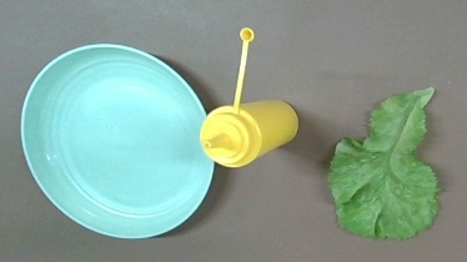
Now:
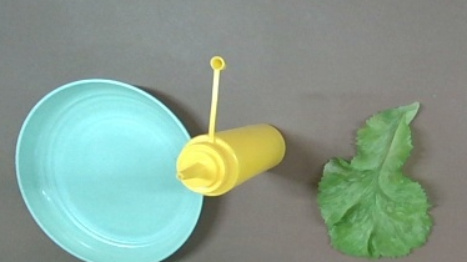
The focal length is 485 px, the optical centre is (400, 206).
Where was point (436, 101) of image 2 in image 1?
[450, 88]
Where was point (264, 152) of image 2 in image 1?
[280, 128]
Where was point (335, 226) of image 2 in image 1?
[343, 205]
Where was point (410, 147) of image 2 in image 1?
[423, 131]
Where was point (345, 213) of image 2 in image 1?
[354, 193]
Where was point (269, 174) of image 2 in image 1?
[280, 150]
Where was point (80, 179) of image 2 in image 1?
[86, 145]
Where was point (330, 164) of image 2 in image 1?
[342, 143]
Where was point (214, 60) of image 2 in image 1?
[243, 31]
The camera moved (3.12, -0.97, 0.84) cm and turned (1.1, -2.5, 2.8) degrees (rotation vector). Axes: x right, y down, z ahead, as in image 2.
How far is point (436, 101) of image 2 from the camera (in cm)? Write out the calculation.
Match in image 1: (450, 88)
Lens distortion: small
With the camera's turn undone = (450, 88) rotated by (-1.1, 2.5, -2.8) degrees = (466, 94)
Shift in x = 466 - 436 = 30 px
Pixels from centre = 466 - 400 = 66 px
Depth = (focal length * move right - pixels from centre * move ahead) / shift = (485 * 3.12 - 66 * 0.84) / 30 = (1513.2 - 55.44) / 30 = 1457.76 / 30 = 48.6 cm
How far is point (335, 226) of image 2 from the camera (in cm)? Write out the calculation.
Match in image 1: (343, 205)
Lens distortion: small
With the camera's turn undone = (343, 205) rotated by (-1.1, 2.5, -2.8) degrees = (365, 217)
Shift in x = 365 - 335 = 30 px
Pixels from centre = 365 - 400 = -35 px
Depth = (focal length * move right - pixels from centre * move ahead) / shift = (485 * 3.12 - (-35) * 0.84) / 30 = (1513.2 - (-29.4)) / 30 = 1542.6 / 30 = 51.4 cm
